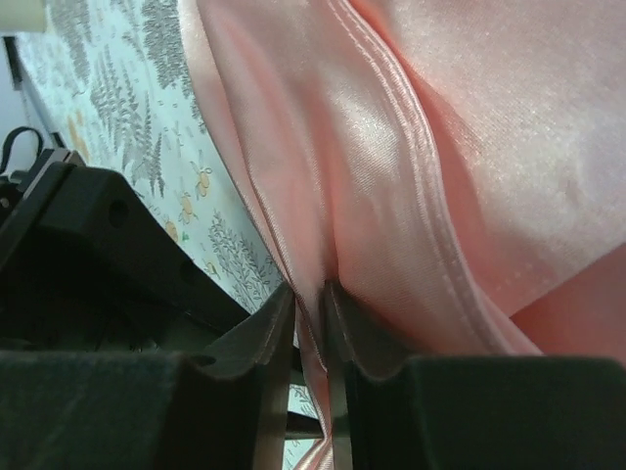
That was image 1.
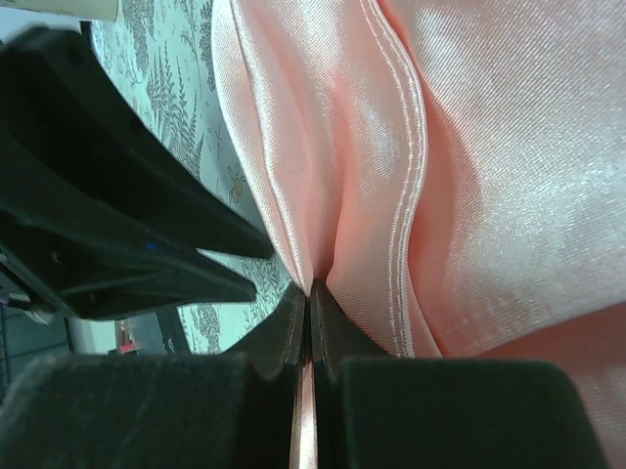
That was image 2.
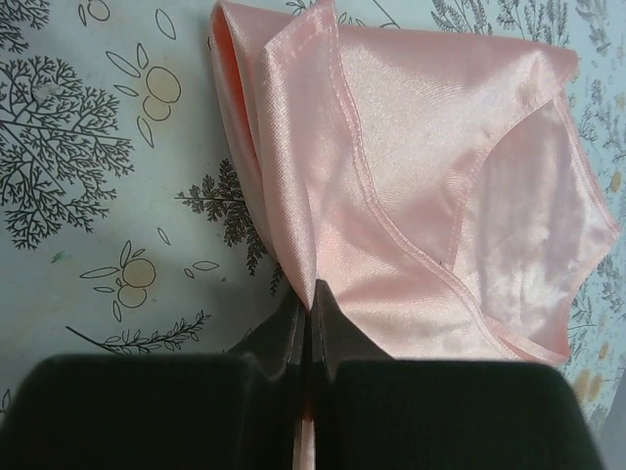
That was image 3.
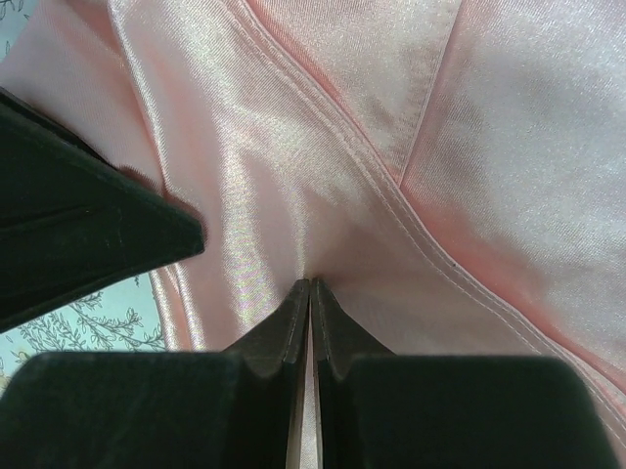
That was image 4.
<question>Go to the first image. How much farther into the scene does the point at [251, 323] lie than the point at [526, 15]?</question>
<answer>approx. 2.1 cm</answer>
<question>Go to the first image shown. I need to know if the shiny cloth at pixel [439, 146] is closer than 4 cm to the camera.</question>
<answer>no</answer>
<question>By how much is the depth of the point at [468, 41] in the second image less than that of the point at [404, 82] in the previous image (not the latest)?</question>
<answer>8.9 cm</answer>
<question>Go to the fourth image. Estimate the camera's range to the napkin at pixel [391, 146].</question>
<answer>approx. 12.7 cm</answer>
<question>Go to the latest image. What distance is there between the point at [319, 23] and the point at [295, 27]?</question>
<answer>approx. 0.8 cm</answer>
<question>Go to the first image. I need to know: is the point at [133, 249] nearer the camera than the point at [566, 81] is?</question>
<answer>no</answer>
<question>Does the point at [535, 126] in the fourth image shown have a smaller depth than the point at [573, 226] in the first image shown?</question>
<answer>no</answer>
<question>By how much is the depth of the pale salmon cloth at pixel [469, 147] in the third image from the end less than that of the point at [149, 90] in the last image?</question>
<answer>5.5 cm</answer>
